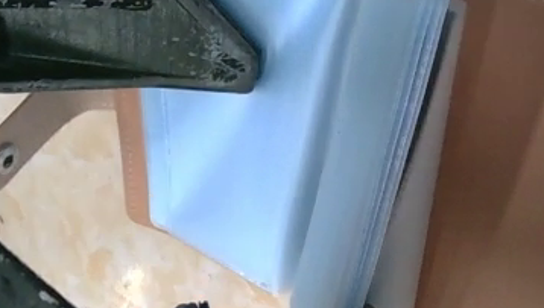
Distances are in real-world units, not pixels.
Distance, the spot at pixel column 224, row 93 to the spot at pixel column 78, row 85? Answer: ~1.5 in.
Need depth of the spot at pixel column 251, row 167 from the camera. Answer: ~7.7 in.
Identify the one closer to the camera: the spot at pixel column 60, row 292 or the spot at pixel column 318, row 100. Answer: The spot at pixel column 318, row 100.
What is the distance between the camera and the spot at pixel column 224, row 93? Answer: ~7.4 in.
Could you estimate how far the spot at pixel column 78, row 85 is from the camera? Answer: ~7.1 in.
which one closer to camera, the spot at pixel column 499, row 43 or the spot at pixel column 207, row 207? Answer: The spot at pixel column 499, row 43.
